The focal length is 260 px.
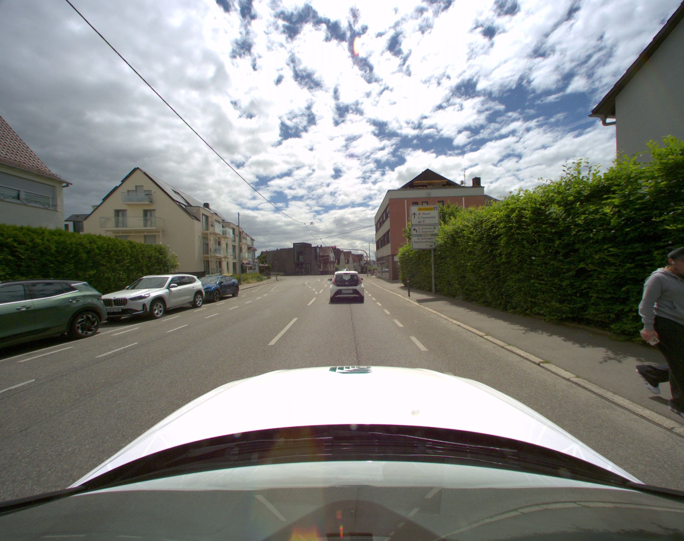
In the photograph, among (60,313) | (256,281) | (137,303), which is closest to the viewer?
(60,313)

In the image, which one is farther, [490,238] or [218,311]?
[218,311]

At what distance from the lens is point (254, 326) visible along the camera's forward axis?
718 centimetres

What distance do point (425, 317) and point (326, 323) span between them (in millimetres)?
3023

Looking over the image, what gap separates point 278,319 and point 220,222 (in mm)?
33107

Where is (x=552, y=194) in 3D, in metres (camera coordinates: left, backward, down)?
(-4.87, -6.07, -1.75)

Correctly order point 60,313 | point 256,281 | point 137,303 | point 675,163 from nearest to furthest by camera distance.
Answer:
point 675,163, point 60,313, point 137,303, point 256,281

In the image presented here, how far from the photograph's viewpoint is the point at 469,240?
837 centimetres

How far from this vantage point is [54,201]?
608 inches

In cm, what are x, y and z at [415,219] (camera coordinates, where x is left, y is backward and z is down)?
(-359, -1332, -256)

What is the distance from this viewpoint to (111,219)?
89.2 ft

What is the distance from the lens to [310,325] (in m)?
7.20

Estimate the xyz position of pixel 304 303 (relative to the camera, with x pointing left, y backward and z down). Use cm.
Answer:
(194, -1174, 157)

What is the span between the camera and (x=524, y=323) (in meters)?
6.17

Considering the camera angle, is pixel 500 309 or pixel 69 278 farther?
pixel 69 278

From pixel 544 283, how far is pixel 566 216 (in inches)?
68.2

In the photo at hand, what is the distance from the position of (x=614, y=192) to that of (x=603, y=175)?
36 centimetres

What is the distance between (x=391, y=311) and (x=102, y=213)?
33698 millimetres

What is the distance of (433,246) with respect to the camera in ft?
43.7

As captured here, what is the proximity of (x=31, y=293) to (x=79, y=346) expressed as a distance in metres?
1.63

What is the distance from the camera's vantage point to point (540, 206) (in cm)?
592

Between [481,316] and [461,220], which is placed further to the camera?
[461,220]

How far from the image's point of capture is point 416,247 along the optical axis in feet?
43.6
